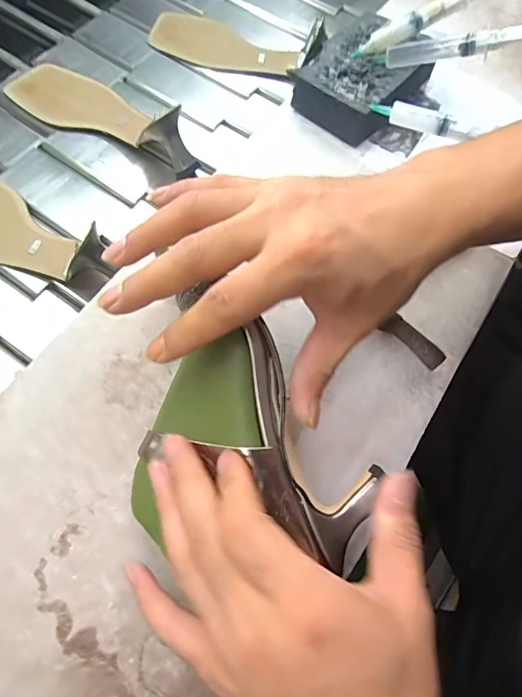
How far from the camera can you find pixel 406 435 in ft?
1.02

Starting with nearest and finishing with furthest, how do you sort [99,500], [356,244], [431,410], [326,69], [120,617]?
[356,244], [120,617], [99,500], [431,410], [326,69]

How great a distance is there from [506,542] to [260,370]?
0.38 m

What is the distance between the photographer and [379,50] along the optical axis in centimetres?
41.4

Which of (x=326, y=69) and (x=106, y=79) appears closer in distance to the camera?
(x=326, y=69)

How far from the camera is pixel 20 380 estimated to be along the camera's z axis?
12.01 inches

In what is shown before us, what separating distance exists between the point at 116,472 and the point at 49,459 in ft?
0.14

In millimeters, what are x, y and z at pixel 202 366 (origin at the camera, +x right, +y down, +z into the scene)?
(-32, 10, 249)

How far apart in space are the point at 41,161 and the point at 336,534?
0.45 m

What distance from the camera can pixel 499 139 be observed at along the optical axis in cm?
24.4

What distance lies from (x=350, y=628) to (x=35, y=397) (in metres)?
0.24

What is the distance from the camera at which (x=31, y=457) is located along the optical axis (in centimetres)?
28.2

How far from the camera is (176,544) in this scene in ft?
0.69

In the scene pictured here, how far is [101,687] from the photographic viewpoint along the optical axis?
0.24 meters

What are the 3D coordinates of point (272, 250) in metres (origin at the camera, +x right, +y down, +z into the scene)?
(0.005, -0.043, 0.203)

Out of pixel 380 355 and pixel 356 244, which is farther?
pixel 380 355

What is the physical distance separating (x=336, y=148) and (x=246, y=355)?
0.26m

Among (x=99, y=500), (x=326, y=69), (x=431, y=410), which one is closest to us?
(x=99, y=500)

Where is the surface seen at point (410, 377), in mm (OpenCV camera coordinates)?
(109, 21, 328)

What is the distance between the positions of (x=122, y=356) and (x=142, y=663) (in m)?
0.19

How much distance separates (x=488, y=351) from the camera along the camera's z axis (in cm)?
49.7

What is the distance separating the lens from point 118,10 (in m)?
0.57

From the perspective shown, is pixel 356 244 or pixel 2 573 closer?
pixel 356 244
